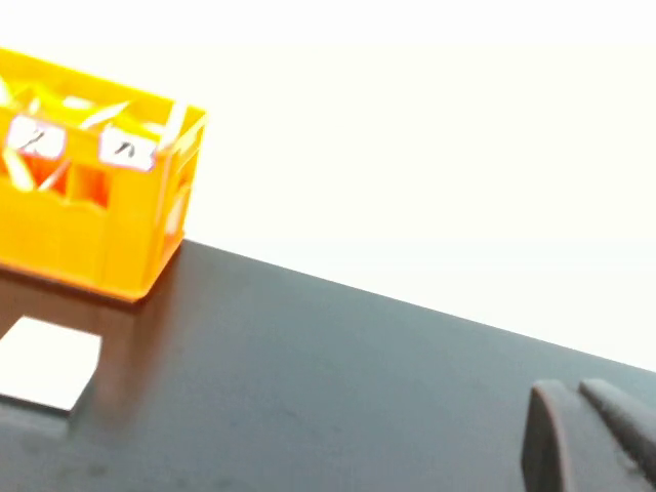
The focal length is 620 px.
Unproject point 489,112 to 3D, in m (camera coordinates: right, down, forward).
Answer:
(0.152, -0.137, 0.581)

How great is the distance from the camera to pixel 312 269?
66.1 cm

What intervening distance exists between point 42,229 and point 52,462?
0.635 feet

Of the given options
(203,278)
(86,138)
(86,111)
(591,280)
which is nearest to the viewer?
(86,138)

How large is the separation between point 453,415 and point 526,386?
0.108m

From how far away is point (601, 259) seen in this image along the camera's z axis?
652 mm

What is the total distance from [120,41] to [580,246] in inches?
19.20

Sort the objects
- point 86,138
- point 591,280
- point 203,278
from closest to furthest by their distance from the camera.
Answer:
point 86,138 → point 203,278 → point 591,280

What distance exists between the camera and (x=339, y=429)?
456 mm

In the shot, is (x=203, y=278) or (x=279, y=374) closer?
(x=279, y=374)

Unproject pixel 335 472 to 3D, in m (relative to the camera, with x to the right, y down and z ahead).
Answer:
(0.007, 0.143, 0.420)

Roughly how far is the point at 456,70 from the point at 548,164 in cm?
13.2

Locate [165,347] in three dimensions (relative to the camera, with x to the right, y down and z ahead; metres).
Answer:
(-0.123, 0.068, 0.478)

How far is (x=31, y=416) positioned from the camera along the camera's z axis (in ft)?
1.269

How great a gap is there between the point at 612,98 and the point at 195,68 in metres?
0.380

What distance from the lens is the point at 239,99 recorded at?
578 mm

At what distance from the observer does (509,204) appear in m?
0.625

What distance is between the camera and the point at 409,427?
481mm

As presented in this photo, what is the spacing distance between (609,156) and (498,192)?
0.348 feet

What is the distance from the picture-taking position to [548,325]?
693mm

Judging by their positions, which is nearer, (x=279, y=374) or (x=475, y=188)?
(x=279, y=374)

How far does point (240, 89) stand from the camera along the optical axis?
22.56 inches
